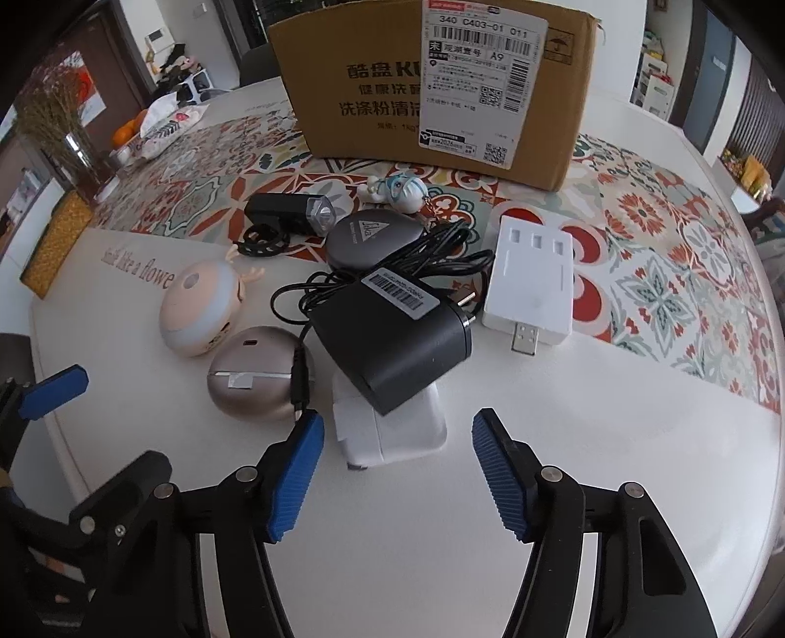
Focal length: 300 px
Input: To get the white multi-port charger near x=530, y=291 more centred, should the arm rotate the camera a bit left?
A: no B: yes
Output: A
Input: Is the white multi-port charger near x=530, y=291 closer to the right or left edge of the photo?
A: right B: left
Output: A
